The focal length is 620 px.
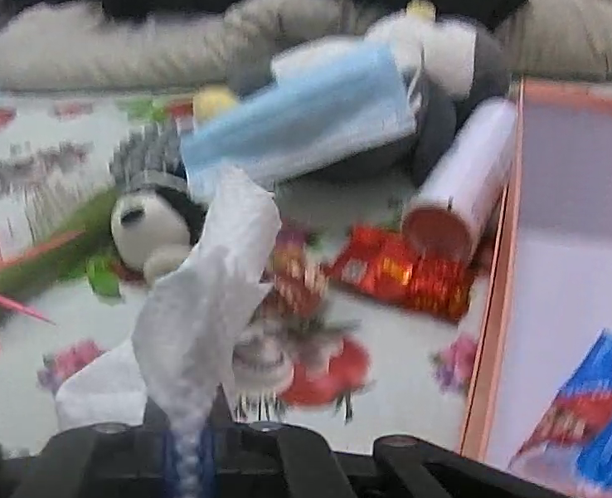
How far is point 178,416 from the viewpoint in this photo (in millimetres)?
119

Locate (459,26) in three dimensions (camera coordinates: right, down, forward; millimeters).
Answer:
(162, -219, 580)

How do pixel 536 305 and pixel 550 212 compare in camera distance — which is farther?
pixel 550 212

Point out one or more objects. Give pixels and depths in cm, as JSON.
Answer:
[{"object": "white paper towel", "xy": [211, 288], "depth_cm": 13.4}]

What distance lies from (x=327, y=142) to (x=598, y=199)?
0.729 feet

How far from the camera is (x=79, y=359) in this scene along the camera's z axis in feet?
1.255

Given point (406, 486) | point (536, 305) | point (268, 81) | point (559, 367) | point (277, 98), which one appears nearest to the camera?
point (406, 486)

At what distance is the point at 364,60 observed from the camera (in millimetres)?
428

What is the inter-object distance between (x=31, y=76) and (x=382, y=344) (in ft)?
2.032

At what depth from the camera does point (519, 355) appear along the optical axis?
0.374 metres

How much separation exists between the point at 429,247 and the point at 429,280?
35 mm

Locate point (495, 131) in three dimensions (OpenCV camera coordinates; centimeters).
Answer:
(16.7, -10.0, 51.4)

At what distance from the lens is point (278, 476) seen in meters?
0.098

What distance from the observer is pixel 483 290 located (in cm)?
43.3

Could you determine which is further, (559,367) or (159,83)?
(159,83)

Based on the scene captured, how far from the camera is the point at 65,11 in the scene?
847mm

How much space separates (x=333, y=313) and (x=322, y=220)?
10.8 centimetres

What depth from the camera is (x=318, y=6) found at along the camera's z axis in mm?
695
